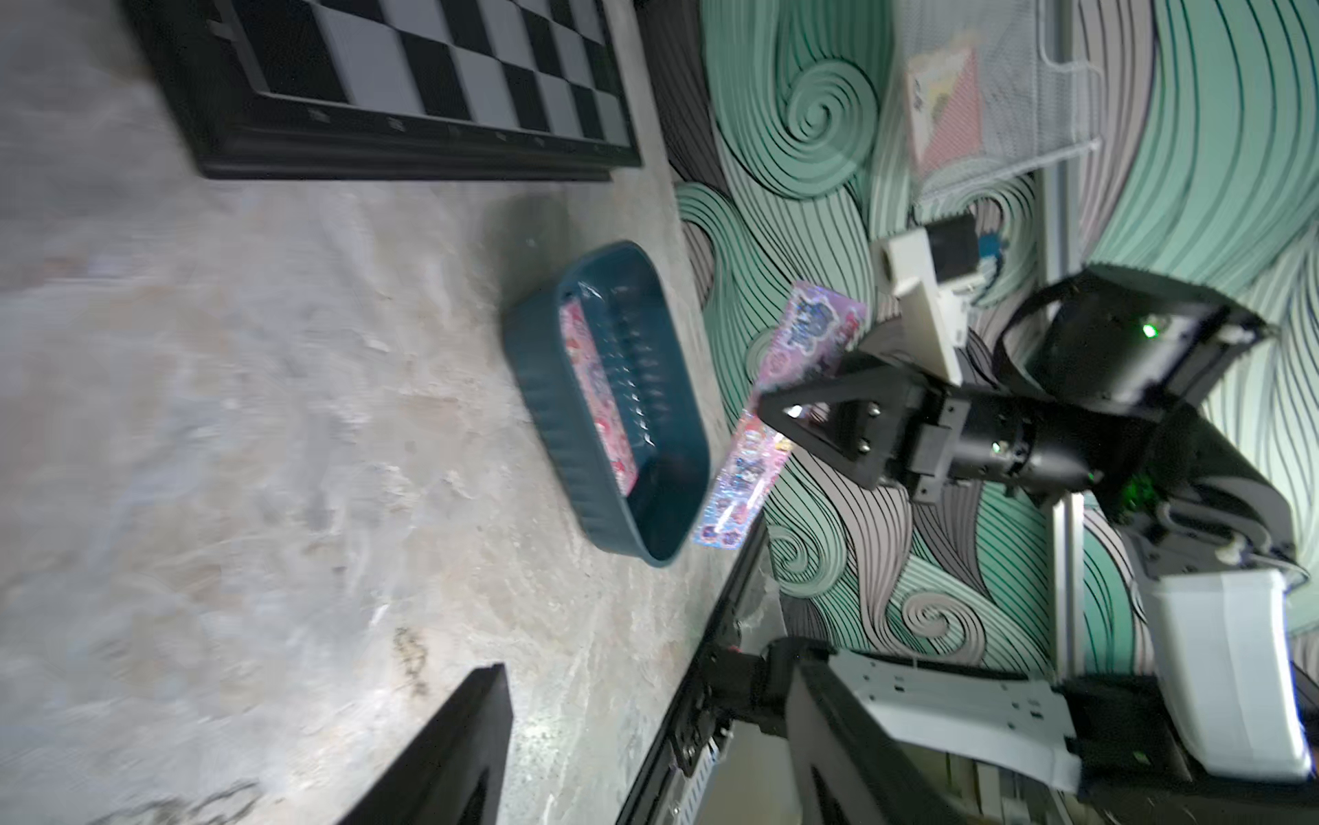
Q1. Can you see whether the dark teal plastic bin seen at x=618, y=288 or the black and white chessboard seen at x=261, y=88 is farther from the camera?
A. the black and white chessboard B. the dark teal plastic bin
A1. B.

